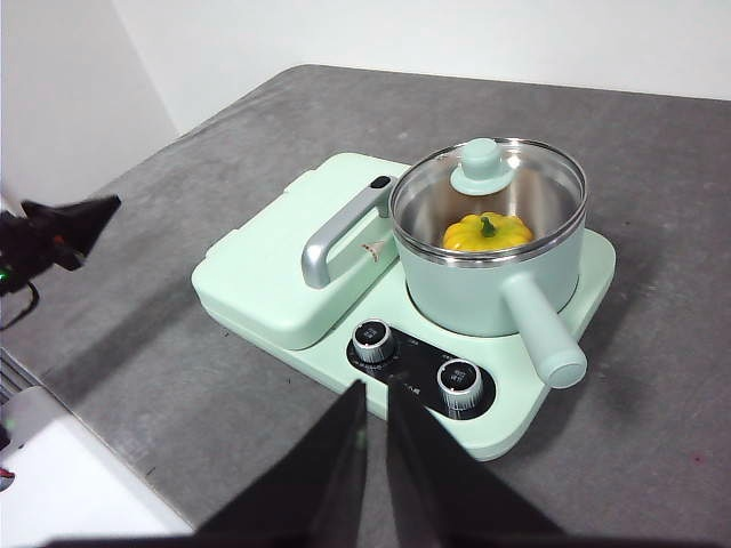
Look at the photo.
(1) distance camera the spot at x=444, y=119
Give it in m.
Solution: ~0.817 m
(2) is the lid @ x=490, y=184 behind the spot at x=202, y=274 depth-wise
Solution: no
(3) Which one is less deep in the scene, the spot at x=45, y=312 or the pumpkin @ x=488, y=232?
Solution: the pumpkin @ x=488, y=232
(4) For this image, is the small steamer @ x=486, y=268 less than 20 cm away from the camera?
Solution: no
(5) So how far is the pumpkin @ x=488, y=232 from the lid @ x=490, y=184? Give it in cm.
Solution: ~4.6 cm
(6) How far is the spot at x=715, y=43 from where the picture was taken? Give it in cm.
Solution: ~66.2 cm
